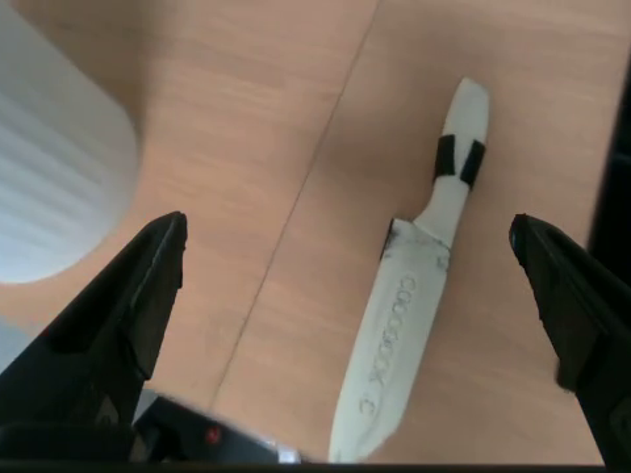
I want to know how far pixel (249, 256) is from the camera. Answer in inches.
11.4 inches

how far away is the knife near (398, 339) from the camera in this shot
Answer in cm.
25.3 centimetres

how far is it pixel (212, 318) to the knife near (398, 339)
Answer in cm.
12.0 centimetres

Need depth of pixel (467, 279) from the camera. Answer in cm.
27.0 centimetres

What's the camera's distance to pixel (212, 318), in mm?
281 millimetres

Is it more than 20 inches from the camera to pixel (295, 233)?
no

